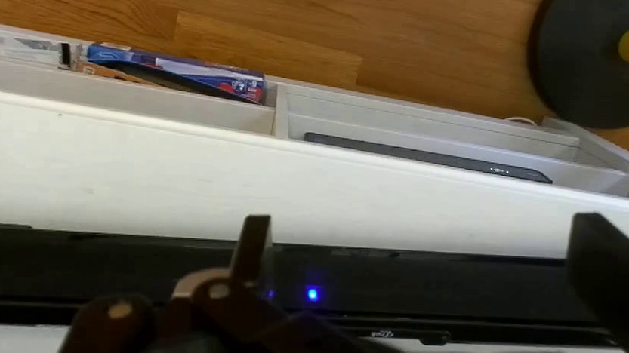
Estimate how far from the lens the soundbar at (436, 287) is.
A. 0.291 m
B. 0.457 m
B.
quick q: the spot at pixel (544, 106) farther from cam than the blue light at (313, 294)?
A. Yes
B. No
A.
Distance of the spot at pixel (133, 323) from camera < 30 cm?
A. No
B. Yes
B.
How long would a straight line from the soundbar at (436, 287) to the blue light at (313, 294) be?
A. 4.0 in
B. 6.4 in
A.
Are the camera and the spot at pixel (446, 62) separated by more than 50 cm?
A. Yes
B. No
A.
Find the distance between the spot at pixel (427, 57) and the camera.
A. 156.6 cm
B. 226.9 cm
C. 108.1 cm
C.
